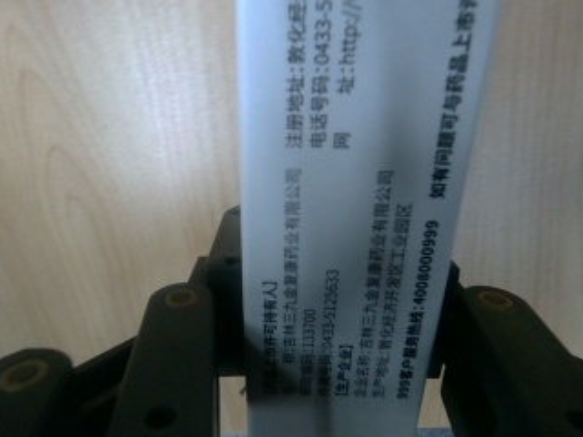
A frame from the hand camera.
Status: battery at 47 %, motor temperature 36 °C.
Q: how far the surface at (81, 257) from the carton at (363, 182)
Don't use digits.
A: sixteen centimetres
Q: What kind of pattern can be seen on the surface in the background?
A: The background surface has a light wood-grain pattern.
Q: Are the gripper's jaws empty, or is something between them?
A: A long printed box is between the gripper's jaws.
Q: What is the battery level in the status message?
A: 47 %
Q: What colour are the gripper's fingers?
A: The gripper's fingers are black.
